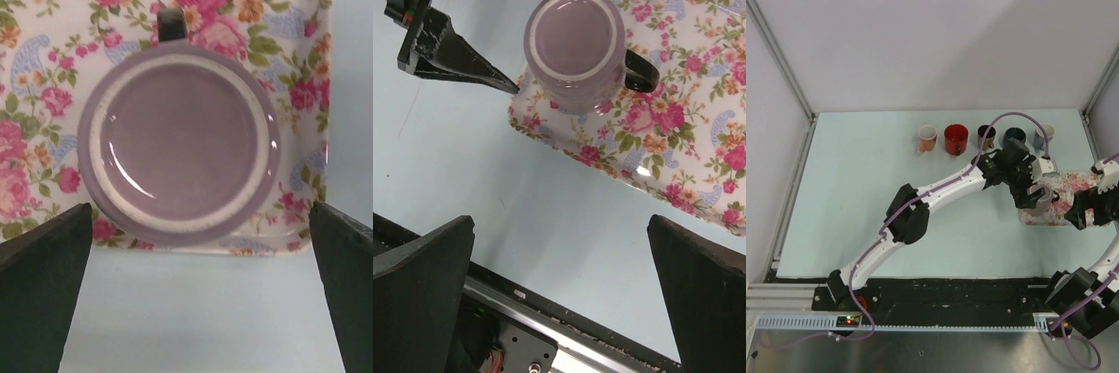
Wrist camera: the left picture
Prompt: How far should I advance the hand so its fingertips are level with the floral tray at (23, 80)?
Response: Approx. 11cm

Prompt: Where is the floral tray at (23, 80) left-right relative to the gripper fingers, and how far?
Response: 11cm to the left

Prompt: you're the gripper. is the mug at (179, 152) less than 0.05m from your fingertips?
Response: Yes

